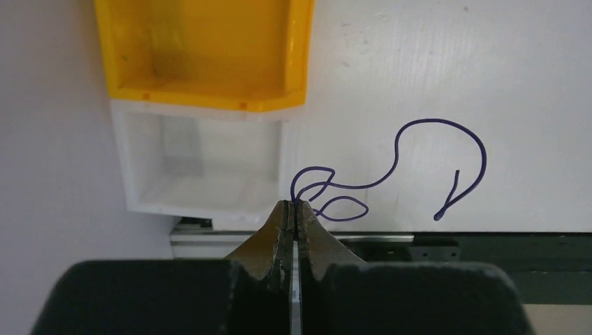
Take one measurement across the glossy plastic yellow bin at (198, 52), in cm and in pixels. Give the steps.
Actual span ≈ 18.1 cm
Edges: (103, 55), (307, 55)
Span in pixels = 307 - 103 = 204 px
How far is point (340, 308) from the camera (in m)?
0.031
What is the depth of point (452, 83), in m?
0.331
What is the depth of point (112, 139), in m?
0.302
